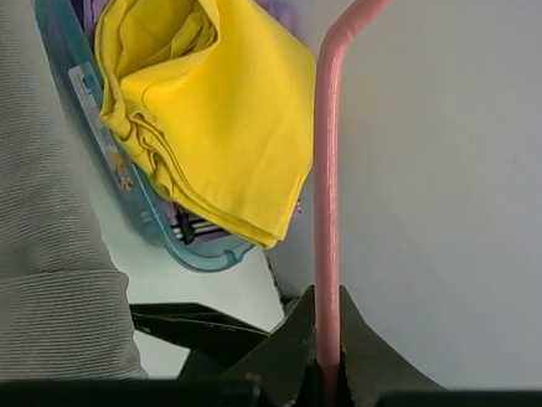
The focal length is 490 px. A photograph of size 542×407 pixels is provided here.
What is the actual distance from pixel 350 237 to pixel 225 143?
0.829 ft

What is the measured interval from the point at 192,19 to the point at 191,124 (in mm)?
104

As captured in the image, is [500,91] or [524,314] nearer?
[500,91]

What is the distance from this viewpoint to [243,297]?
0.676 metres

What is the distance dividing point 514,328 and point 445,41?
37.2 cm

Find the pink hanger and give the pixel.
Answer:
(329, 171)

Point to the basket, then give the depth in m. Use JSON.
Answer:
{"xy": [187, 253], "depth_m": 0.508}

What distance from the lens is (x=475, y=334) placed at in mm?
635

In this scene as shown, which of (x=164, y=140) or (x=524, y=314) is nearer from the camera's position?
(x=164, y=140)

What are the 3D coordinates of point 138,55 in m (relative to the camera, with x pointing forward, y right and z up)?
(0.507, -0.130, 0.146)

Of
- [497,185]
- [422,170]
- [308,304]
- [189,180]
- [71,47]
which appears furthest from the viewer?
[422,170]

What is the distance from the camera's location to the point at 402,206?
63.2cm

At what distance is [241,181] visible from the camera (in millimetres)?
547

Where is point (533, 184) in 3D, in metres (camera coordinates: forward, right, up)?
(0.525, 0.300, 0.023)

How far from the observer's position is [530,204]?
0.534 m

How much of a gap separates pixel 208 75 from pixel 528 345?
0.520 meters

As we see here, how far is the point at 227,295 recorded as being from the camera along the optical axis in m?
0.653

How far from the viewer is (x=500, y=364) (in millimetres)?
629

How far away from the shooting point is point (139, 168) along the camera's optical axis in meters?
0.472
